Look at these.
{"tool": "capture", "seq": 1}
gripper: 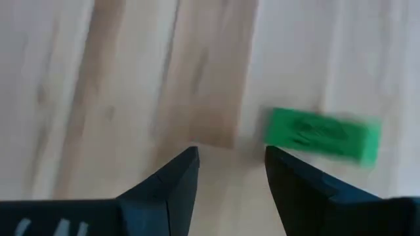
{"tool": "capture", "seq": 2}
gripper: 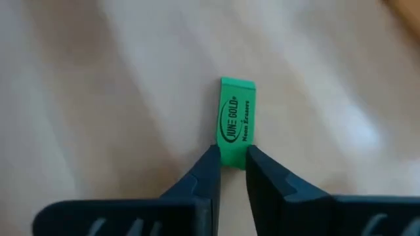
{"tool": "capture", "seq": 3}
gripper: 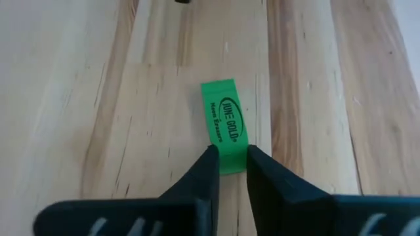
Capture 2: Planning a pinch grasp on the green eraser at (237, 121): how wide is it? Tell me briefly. I'd put it at 1.9 cm.
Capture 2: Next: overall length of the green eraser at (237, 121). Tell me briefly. I'd put the green eraser at (237, 121) at 4.6 cm.
